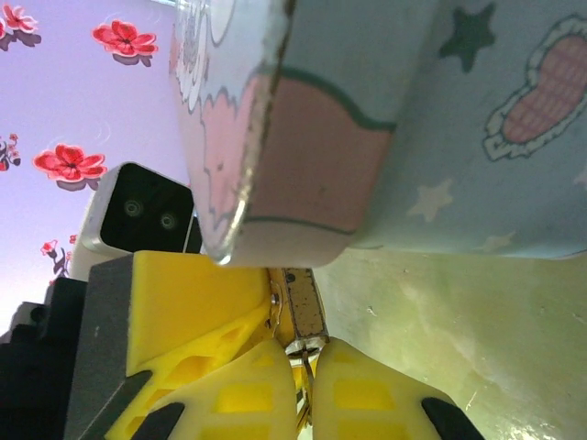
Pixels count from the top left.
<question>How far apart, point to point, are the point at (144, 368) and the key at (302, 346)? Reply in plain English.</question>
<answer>Somewhere around 3.7 cm.</answer>
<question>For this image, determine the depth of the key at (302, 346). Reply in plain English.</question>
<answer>Roughly 8.5 cm.</answer>
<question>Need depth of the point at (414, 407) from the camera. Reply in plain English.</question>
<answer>Its depth is about 6.1 cm.</answer>
